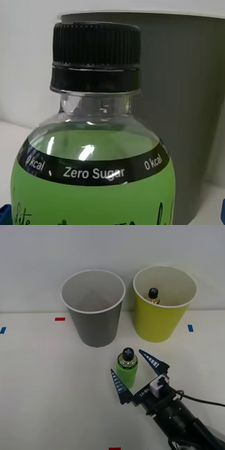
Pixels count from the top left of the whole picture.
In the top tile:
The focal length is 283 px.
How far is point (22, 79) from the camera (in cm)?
62.9
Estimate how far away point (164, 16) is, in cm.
21.7
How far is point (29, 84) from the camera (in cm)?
61.9
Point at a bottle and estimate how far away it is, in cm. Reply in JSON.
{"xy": [94, 221], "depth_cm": 8.2}
